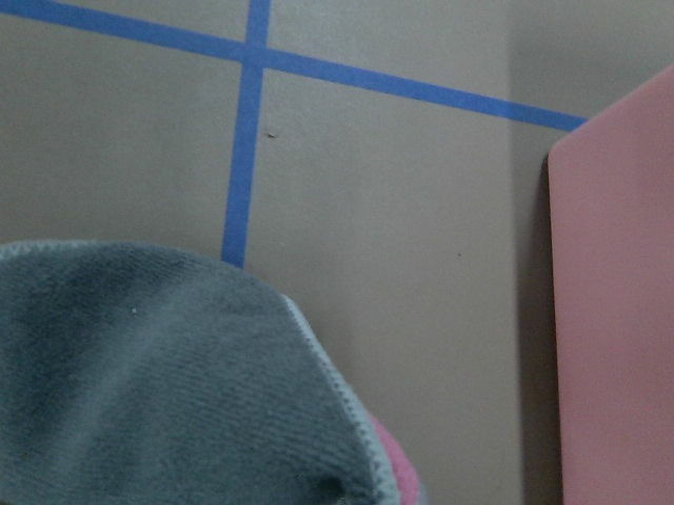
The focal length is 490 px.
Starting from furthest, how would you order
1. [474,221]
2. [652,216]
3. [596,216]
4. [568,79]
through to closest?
[568,79]
[474,221]
[596,216]
[652,216]

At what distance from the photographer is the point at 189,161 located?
0.21 metres

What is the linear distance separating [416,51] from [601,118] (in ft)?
0.32

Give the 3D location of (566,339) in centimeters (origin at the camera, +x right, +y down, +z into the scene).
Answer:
(11.1, 4.3, 23.8)

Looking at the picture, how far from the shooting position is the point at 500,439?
235 mm

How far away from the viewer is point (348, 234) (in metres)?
0.23

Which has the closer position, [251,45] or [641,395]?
[641,395]

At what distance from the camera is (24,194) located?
0.19 metres

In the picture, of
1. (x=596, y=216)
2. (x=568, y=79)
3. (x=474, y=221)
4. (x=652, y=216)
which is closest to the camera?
(x=652, y=216)

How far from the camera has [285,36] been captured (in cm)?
23.4

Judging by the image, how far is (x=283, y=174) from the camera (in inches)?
8.83

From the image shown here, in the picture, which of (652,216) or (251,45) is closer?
(652,216)

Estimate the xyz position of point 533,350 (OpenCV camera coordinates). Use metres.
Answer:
(0.099, 0.051, 0.247)

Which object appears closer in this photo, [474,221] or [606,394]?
[606,394]

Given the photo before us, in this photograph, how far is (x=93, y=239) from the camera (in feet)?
0.65

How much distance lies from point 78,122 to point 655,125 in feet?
0.77

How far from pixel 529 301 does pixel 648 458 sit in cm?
8.6

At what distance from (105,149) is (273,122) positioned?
73 mm

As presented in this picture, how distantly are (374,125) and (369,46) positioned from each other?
4.2 centimetres

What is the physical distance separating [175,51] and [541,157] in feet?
0.64

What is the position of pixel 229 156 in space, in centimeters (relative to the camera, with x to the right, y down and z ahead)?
(-4.9, -4.3, 21.9)

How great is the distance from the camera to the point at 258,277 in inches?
8.46

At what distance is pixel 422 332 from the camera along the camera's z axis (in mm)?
232
